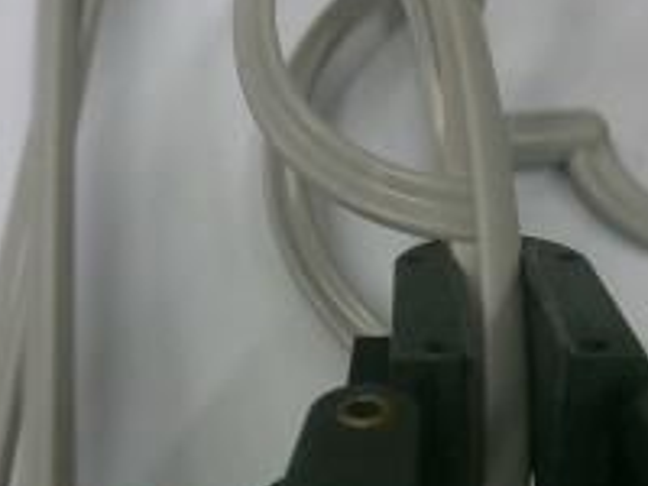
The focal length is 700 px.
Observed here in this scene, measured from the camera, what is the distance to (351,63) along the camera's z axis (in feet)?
0.613

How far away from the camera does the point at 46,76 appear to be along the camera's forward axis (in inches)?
7.87

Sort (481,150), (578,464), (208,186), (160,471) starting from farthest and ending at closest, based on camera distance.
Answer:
(208,186), (160,471), (481,150), (578,464)

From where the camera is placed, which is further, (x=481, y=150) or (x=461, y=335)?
(x=481, y=150)

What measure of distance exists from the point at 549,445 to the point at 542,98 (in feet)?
0.381

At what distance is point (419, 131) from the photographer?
174 millimetres

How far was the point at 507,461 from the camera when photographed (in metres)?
0.085

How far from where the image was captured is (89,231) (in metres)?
0.179

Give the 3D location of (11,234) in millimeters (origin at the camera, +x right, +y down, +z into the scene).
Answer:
(-75, -2, 182)

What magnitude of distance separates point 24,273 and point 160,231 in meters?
0.031

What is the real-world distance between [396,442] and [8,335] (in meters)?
0.125

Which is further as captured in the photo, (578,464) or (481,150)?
(481,150)

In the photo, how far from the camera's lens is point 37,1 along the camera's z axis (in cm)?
21.7

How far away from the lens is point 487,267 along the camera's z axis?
0.320ft

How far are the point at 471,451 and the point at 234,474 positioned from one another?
82 mm

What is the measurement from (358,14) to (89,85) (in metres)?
0.075

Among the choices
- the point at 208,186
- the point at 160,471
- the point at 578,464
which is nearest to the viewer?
the point at 578,464

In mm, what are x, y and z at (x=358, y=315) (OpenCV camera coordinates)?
(8, 16, 153)

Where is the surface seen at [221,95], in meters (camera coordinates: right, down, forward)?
(-0.026, -0.039, 0.191)

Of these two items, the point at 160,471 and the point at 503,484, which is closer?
the point at 503,484

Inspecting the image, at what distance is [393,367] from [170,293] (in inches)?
3.98

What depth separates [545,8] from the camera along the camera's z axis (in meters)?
0.184

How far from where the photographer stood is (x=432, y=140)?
165 mm
